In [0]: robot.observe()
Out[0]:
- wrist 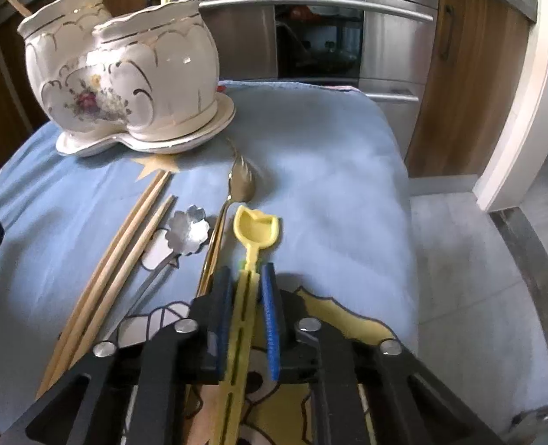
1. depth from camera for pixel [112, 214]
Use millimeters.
159mm
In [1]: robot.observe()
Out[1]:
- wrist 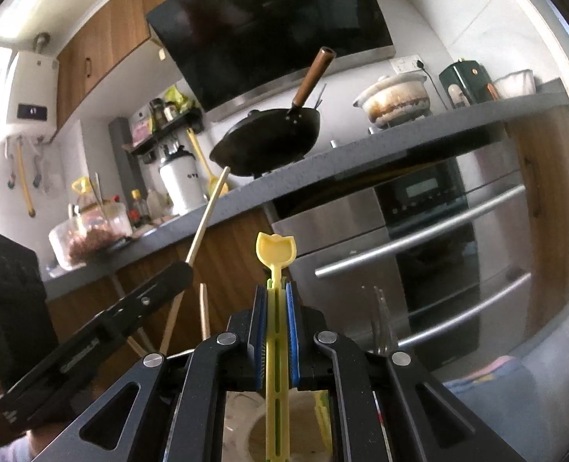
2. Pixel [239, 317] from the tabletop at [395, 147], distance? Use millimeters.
385mm
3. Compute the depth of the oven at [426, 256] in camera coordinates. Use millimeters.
412mm
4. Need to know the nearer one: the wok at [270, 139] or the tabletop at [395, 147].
The tabletop
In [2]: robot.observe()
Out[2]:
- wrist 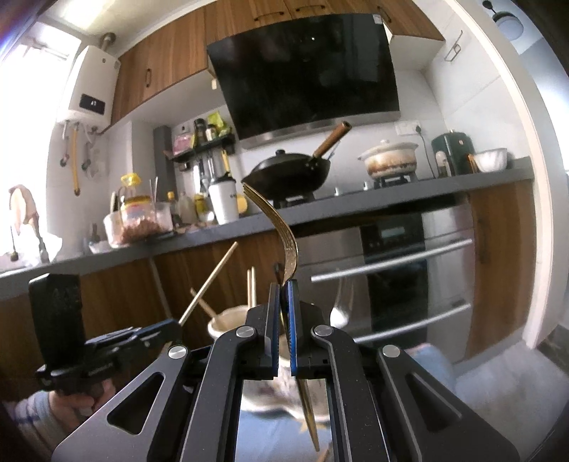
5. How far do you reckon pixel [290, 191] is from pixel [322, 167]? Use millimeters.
146mm
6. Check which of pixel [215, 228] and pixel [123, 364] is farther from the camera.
Pixel [215, 228]
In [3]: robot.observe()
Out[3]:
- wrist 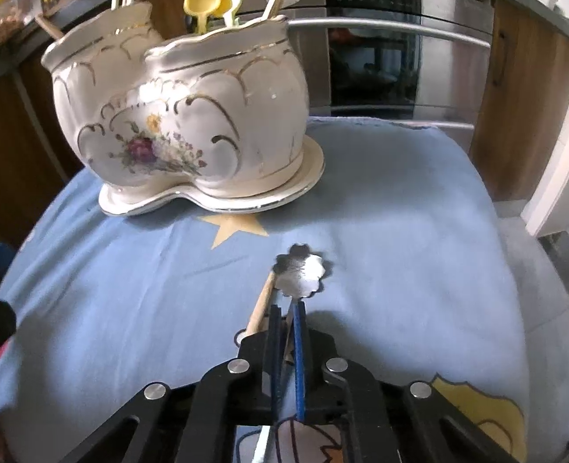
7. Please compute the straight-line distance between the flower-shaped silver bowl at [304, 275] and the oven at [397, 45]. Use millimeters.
513mm
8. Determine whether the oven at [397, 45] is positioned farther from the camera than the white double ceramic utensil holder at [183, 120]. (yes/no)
Yes
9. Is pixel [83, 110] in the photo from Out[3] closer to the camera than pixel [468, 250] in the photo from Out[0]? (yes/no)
Yes
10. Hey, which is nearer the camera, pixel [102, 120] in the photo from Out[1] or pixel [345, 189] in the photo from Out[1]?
Pixel [345, 189] in the photo from Out[1]
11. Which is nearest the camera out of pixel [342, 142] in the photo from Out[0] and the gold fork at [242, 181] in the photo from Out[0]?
The gold fork at [242, 181] in the photo from Out[0]
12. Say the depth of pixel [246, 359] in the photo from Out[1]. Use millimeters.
71mm
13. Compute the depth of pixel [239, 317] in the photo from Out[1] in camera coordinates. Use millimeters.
94mm
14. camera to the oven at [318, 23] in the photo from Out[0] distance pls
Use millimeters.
426mm
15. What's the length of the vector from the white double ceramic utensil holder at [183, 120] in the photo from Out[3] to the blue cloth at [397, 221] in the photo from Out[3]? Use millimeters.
136mm
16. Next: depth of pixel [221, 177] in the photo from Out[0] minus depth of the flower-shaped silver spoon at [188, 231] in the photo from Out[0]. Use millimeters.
32mm
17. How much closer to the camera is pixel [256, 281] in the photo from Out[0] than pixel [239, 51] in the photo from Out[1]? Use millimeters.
637mm
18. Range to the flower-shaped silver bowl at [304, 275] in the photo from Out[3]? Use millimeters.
142mm
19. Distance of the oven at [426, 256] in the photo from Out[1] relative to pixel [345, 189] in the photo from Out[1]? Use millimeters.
209mm
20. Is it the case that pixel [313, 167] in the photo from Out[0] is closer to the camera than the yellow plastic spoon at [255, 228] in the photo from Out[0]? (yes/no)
No
